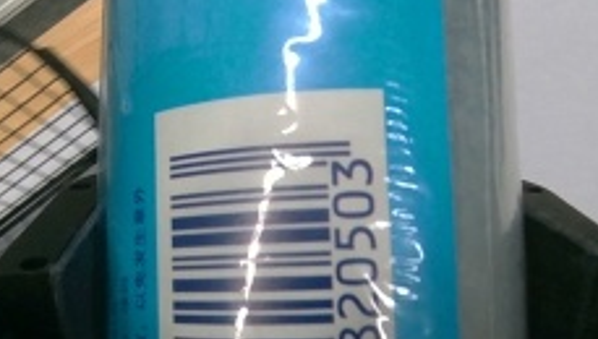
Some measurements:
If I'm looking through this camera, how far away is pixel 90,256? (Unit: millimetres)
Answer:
82 millimetres
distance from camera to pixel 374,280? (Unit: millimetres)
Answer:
67 millimetres
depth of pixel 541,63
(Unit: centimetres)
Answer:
31.0 centimetres
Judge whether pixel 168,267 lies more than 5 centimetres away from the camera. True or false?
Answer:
true
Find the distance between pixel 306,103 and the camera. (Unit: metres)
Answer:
0.071 metres
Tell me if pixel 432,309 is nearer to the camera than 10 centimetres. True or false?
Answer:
true
